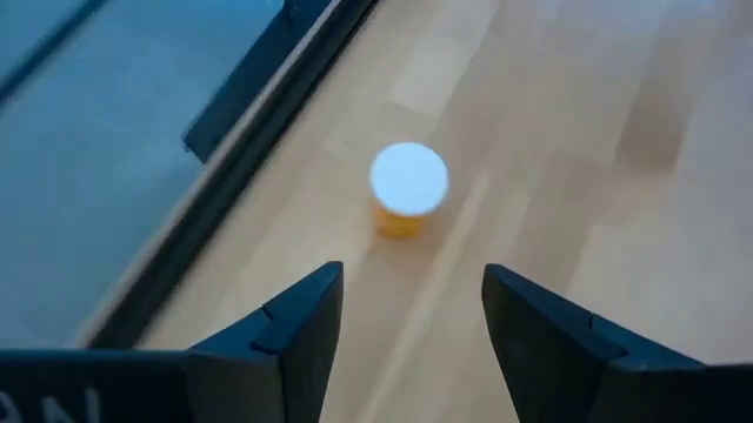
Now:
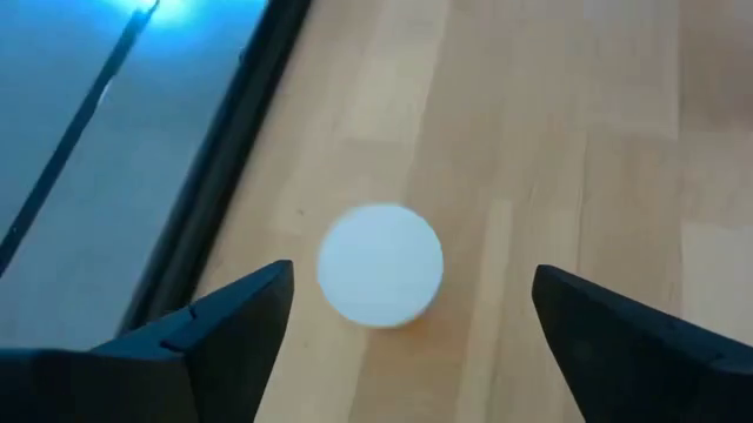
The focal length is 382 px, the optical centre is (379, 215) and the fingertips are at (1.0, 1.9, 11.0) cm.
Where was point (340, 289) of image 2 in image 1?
[385, 186]
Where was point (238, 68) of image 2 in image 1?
[317, 30]
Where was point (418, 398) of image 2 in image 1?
[387, 299]
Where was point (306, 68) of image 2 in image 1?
[368, 43]
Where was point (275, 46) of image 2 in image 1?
[349, 22]
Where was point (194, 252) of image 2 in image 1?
[262, 150]
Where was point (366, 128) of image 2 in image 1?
[405, 98]
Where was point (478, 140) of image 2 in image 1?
[481, 129]
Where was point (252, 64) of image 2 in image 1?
[328, 31]
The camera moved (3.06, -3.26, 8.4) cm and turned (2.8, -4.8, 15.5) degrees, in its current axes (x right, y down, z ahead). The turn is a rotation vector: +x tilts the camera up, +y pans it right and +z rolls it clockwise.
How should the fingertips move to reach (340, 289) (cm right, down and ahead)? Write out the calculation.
Match in image 1: (385, 186)
Lens distortion: small
Corrected for the turn = (385, 186) rotated by (-2.8, 4.8, -15.5) degrees = (411, 200)
Disparity in y = 200 - 289 = -89 px
Pixels from centre = 200 - 215 = -15 px
Depth = (focal length × move down - pixels from centre × move ahead) / disparity = (382 × (-3.26) - (-15) × 8.4) / (-89) = (-1245.32 - (-126)) / (-89) = -1119.32 / (-89) = 12.6 cm
Right of the camera = (x - centre x) × depth / focal length = (340 - 379) × 12.6 / 382 = -1.3 cm
Down from the camera = (y - centre y) × depth / focal length = (289 - 215) × 12.6 / 382 = 2.4 cm
Offset = (right, down, depth) - fingertips = (-1.3, 2.4, 12.6) - (1.0, 1.9, 11.0) = (-2.3, 0.5, 1.6) cm
Is that point where the fingertips would close? maybe
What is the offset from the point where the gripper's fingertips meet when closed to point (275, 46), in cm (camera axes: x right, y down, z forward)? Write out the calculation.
Match in image 1: (349, 22)
Lens distortion: small
Corrected for the turn = (349, 22) rotated by (-2.8, 4.8, -15.5) degrees = (335, 56)
Disparity in x = 335 - 275 = 60 px
Pixels from centre = 335 - 379 = -44 px
Depth = (focal length × move right - pixels from centre × move ahead) / disparity = (382 × 3.06 - (-44) × 8.4) / 60 = (1168.92 - (-369.6)) / 60 = 1538.52 / 60 = 25.6 cm
Right of the camera ≈ -7.1 cm
Down from the camera ≈ -11.5 cm
Offset = (right, down, depth) - fingertips = (-7.1, -11.5, 25.6) - (1.0, 1.9, 11.0) = (-8.1, -13.4, 14.6) cm
Is that point where the fingertips would close? no
